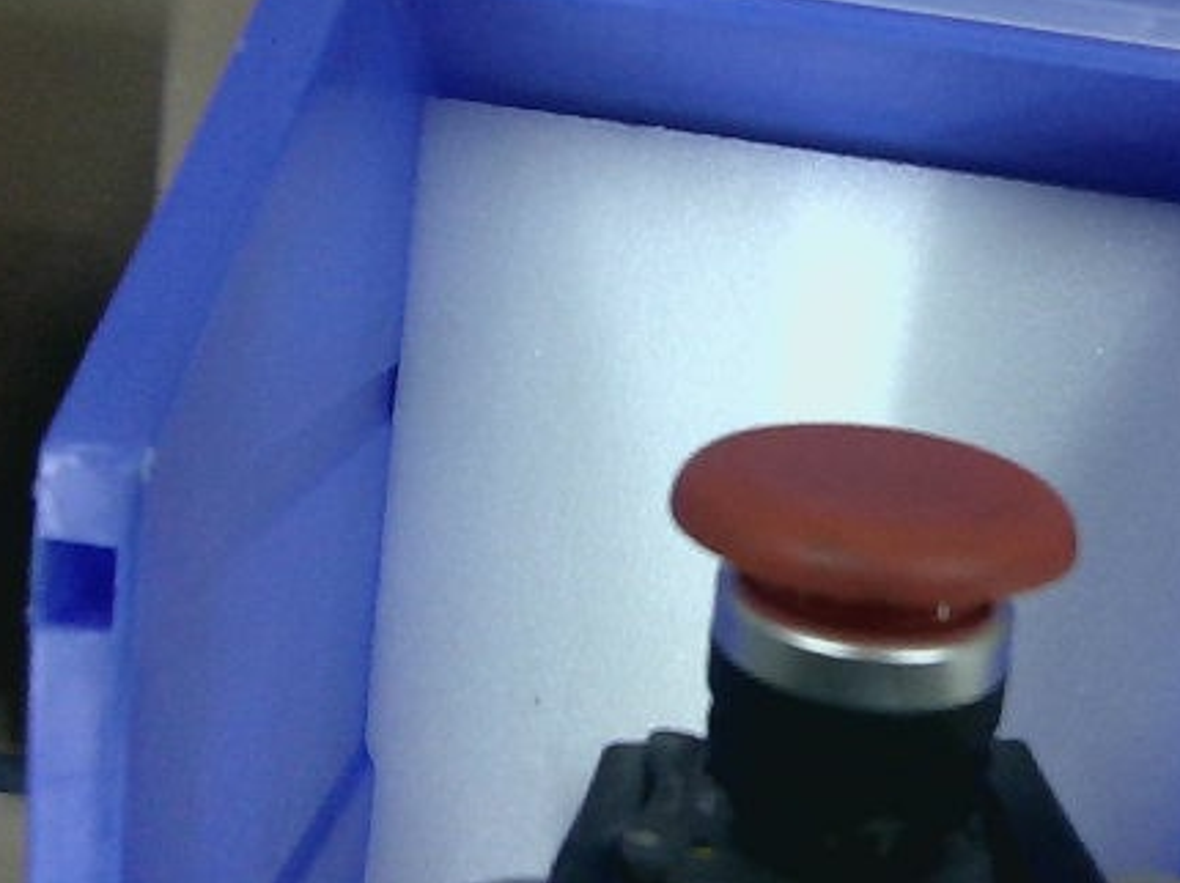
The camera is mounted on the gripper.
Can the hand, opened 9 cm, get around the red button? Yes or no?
Yes
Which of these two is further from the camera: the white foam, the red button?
The more distant is the white foam.
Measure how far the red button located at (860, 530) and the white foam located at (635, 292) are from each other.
It's about 12.9 cm.
